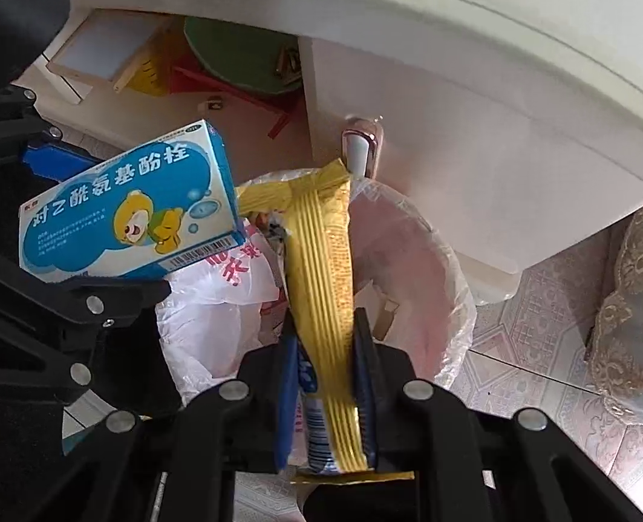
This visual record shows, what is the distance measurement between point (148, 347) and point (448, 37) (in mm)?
397

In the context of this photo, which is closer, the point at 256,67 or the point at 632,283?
the point at 632,283

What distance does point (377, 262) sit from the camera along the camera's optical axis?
41.4cm

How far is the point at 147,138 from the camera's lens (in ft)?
1.668

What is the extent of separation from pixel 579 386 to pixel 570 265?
211 mm

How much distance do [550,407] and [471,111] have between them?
1.713 ft

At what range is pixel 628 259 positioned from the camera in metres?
0.384

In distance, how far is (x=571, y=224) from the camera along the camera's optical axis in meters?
0.265

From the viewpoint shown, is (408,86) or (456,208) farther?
(456,208)

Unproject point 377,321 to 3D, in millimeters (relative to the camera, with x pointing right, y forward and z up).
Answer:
(69, 450, -75)

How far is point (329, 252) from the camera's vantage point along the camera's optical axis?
11.2 centimetres

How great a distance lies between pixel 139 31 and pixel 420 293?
50.8 cm

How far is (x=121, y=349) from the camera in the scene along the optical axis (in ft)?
1.131

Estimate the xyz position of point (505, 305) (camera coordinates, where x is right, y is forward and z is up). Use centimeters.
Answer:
(28.6, 53.1, -7.4)

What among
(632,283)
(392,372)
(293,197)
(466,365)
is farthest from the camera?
(466,365)

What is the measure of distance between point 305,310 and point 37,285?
0.088 m

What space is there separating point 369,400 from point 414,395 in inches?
0.41

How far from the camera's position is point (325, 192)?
11.6 cm

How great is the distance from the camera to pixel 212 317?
0.342 metres

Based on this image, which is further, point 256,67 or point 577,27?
point 256,67

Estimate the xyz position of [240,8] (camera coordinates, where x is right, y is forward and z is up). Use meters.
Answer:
(-0.038, 0.139, 0.115)

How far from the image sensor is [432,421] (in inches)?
2.60

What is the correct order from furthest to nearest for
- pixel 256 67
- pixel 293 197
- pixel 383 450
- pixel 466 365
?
pixel 466 365 > pixel 256 67 > pixel 293 197 > pixel 383 450
